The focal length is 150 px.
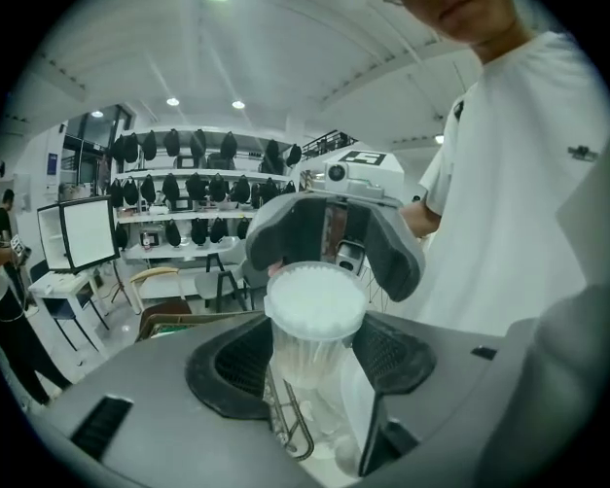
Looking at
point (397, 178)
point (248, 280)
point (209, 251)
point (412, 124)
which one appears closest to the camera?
point (397, 178)

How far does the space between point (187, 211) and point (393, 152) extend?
415.3 cm

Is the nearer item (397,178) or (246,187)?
(397,178)

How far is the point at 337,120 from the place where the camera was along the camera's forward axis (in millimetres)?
2109

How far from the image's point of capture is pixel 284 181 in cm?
157.9

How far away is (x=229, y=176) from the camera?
1.28m

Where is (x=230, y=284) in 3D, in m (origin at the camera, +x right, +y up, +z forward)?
(-0.649, -0.350, 1.174)

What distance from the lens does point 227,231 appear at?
1.39 m

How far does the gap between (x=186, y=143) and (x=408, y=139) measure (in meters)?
3.87

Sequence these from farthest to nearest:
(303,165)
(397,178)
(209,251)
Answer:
(303,165)
(209,251)
(397,178)

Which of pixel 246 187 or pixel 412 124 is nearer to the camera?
pixel 246 187

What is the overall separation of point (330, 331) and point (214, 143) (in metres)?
2.02

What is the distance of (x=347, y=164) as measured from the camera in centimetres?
14.0

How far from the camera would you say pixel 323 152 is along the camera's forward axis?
538.7 centimetres

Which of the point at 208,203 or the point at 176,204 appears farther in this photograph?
the point at 208,203

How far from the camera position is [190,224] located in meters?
1.30

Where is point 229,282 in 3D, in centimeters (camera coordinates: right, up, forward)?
(-65.5, -33.2, 117.1)

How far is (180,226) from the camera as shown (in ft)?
4.15

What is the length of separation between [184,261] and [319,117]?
3106 mm

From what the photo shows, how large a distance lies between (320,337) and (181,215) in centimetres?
163.1

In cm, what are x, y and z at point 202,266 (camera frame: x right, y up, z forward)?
(-147.8, -33.2, 187.9)

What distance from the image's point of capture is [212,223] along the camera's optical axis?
4.335 ft
